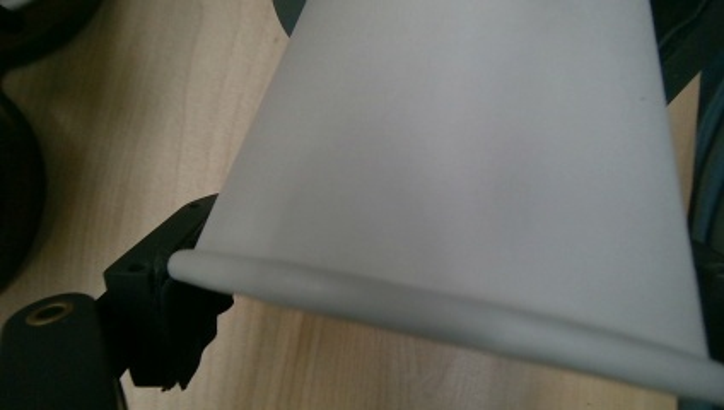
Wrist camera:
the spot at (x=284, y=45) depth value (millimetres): 162
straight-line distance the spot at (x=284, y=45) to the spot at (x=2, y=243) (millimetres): 128
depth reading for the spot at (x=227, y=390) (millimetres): 146
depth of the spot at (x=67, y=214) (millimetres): 142
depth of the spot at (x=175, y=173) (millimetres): 150
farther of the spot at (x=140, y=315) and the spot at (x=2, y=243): spot at (x=2, y=243)
